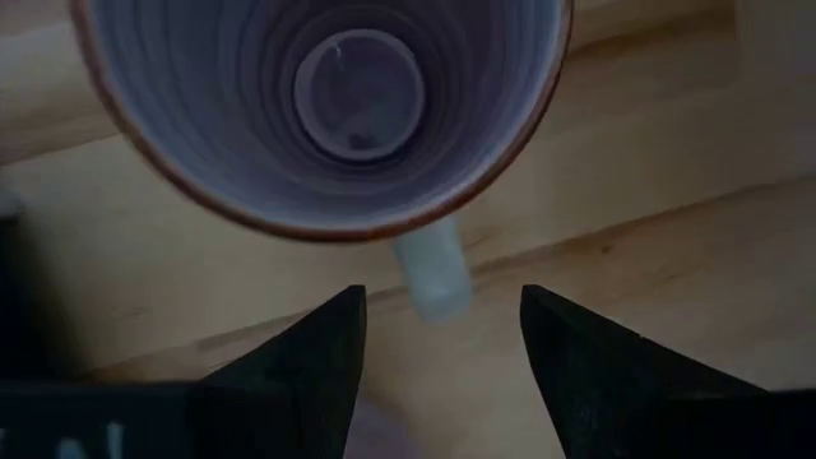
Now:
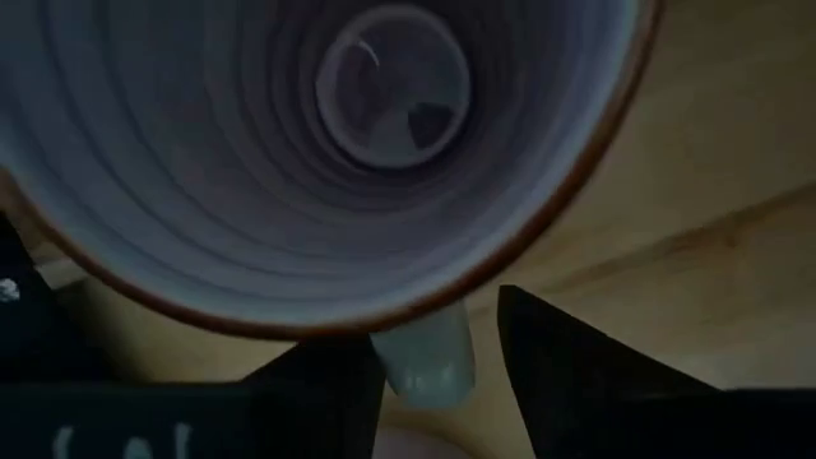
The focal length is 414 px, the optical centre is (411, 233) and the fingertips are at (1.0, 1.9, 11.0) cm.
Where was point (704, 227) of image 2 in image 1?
[587, 236]
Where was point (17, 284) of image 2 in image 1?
out of view
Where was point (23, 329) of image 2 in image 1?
out of view
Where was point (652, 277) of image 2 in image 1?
[545, 271]
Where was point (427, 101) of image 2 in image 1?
[386, 111]
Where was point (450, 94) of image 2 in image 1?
[406, 108]
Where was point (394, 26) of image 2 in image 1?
[363, 44]
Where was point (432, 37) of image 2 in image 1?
[397, 59]
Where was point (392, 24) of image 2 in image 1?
[360, 43]
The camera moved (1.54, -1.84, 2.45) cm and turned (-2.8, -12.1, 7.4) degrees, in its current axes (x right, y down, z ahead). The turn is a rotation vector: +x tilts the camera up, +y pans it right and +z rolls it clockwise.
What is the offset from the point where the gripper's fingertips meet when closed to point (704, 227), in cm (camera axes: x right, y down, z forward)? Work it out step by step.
Same point in image 1: (587, 236)
Lens distortion: small
Without the rotation = (587, 236) rotated by (2.8, 12.1, -7.4) degrees = (700, 183)
Disparity in y = 183 - 227 = -44 px
Pixels from centre = 183 - 233 = -50 px
Depth = (focal length * move down - pixels from centre * move ahead) / disparity = (414 * (-1.84) - (-50) * 2.45) / (-44) = (-761.76 - (-122.5)) / (-44) = -639.26 / (-44) = 14.5 cm
Right of the camera = (x - centre x) * depth / focal length = (704 - 411) * 14.5 / 414 = 10.3 cm
Down from the camera = (y - centre y) * depth / focal length = (227 - 233) * 14.5 / 414 = -0.2 cm
Offset = (right, down, depth) - fingertips = (10.3, -0.2, 14.5) - (1.0, 1.9, 11.0) = (9.3, -2.1, 3.5) cm
Between the fingers? no
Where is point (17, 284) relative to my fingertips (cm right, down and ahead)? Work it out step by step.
Same point in image 1: out of view, so can't triangulate
Depth: about 15.0 cm
Right of the camera: about -14.5 cm
Down from the camera: about 1.9 cm
Offset = (right, down, depth) - fingertips = (-14.5, 1.9, 15.0) - (1.0, 1.9, 11.0) = (-15.5, 0.0, 4.0) cm
Between the fingers? no
